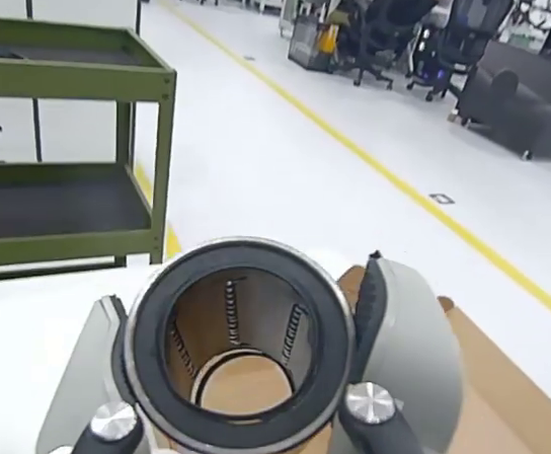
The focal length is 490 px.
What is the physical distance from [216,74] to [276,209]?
198.4 cm

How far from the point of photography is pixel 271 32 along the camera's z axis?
17.882 ft

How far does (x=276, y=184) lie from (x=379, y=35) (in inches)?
106.23

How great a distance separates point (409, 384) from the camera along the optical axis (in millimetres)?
98

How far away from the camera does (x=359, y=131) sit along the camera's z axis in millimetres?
3212

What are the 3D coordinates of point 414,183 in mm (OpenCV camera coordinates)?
(716, -222, 2611)

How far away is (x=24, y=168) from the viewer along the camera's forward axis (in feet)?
3.751

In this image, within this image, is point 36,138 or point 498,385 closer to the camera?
point 498,385

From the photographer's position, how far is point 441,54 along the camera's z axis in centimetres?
447.2

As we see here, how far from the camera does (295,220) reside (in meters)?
2.059

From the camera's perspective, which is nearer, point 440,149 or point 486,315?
point 486,315

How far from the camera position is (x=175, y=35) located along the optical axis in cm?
460.6

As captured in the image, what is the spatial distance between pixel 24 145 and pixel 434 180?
78.66 inches

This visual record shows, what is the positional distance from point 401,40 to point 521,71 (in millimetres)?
1362

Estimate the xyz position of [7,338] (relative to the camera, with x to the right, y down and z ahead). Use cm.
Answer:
(-29.9, 12.2, 51.1)

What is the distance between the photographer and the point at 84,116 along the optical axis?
6.364 ft

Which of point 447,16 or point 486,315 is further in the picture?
point 447,16

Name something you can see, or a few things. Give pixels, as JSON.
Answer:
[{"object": "hollow metal sleeve", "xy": [233, 428]}]
